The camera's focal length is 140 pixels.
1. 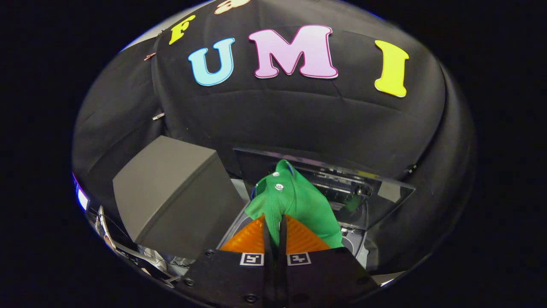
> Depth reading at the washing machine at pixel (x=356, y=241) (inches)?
10.7
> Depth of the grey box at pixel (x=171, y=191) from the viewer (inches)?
8.3
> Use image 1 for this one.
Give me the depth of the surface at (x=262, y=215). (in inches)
5.3
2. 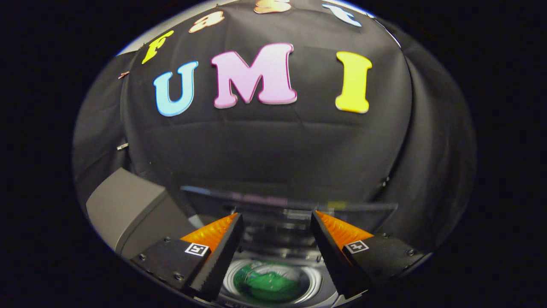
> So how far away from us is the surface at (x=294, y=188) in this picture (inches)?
30.2
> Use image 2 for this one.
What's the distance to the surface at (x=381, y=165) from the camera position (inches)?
24.8
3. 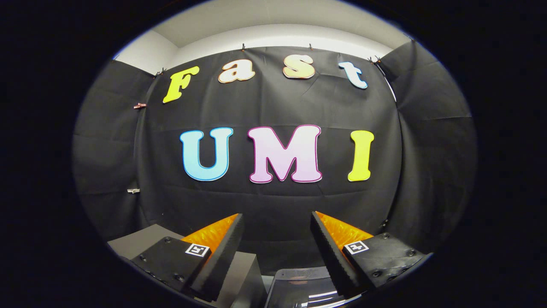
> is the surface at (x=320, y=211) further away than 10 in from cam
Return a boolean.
true
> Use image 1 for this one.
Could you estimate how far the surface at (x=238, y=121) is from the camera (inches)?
31.4
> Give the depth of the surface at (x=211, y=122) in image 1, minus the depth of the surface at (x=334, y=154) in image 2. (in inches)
9.5
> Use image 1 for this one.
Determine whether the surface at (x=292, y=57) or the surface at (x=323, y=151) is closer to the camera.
surface at (x=292, y=57)
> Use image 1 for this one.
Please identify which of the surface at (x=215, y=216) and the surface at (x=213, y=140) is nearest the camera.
surface at (x=215, y=216)
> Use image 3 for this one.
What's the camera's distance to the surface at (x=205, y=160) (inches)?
28.1
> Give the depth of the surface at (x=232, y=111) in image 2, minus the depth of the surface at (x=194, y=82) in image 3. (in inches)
-5.3
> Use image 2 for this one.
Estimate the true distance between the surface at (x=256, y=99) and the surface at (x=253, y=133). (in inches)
6.9
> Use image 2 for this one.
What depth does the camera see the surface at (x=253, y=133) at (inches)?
24.5
